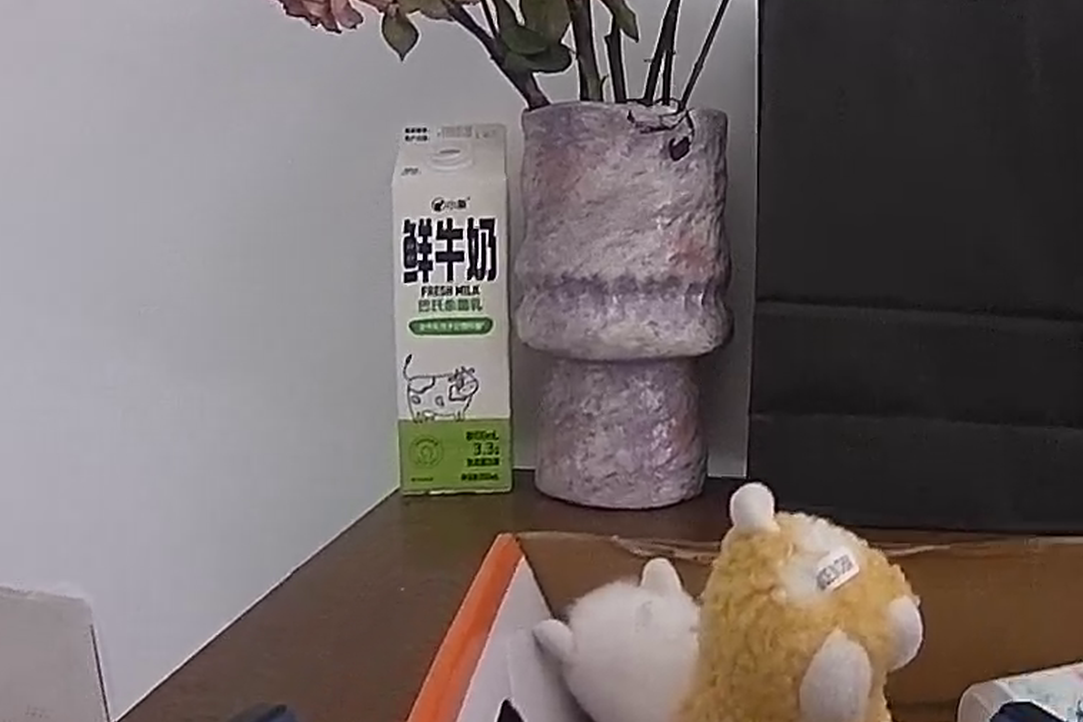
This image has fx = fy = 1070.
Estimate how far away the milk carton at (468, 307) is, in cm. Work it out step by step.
Physical size ~ 7.0 cm
Edge pixels: (396, 309), (508, 307)
Apparent size = sqrt((508 - 396)**2 + (309 - 307)**2) = 112 px
Depth = focal length * physical size / apparent size = 1070 * 7.0 / 112 = 66.9 cm
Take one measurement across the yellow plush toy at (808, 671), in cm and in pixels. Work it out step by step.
Physical size ~ 5.1 cm
Edge pixels: (697, 653), (882, 684)
Apparent size = sqrt((882 - 697)**2 + (684 - 653)**2) = 188 px
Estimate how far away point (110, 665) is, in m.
0.876
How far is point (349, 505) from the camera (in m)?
0.801
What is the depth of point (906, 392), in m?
0.609
